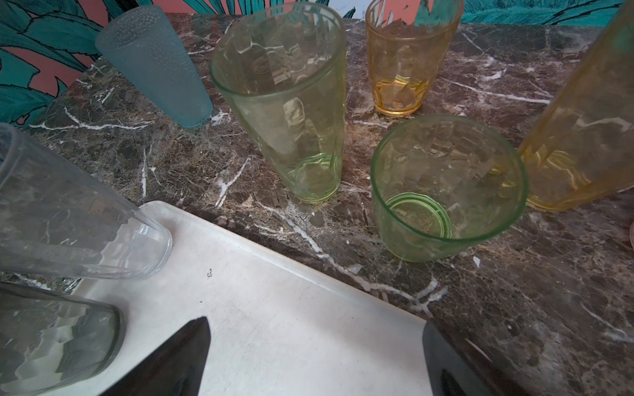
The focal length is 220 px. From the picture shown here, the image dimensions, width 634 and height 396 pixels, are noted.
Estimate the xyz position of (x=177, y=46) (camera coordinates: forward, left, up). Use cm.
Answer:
(25.8, 15.8, 17.1)

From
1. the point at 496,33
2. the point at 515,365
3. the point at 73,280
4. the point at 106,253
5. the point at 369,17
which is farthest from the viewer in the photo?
the point at 496,33

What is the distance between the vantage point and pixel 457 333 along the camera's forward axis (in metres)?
0.172

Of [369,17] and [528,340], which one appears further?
[369,17]

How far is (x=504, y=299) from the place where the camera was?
0.176 m

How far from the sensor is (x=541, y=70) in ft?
0.857

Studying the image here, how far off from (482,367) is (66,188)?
0.804 feet

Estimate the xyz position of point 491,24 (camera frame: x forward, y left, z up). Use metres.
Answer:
(0.308, -0.248, 0.233)

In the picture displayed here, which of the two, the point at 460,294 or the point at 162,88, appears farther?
the point at 162,88

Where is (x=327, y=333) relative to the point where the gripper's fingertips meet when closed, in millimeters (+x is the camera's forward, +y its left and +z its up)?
(90, -11, -50)

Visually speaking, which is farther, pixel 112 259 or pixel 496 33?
pixel 496 33

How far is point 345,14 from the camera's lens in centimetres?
37.6

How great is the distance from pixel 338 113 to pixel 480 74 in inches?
9.56

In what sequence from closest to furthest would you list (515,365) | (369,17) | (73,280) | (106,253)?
(515,365) < (106,253) < (369,17) < (73,280)

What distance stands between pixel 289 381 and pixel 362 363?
0.059m

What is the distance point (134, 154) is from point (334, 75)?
0.340m

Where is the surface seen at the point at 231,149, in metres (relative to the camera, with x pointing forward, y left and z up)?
(0.297, 0.109, 0.067)

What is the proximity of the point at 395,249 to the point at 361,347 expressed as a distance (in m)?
0.077

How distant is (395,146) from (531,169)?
0.121m

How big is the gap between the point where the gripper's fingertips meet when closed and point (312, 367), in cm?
10.9

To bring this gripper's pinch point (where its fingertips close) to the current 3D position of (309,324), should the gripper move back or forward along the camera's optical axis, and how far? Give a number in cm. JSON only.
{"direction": "forward", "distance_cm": 9.5}

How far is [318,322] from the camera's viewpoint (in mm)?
190

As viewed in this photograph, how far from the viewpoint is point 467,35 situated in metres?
0.307

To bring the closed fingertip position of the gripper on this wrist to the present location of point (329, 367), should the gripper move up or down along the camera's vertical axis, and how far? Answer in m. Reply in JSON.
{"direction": "down", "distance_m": 0.070}

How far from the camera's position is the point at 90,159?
1.115 ft

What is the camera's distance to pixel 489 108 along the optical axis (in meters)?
0.253

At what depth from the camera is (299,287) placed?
204mm
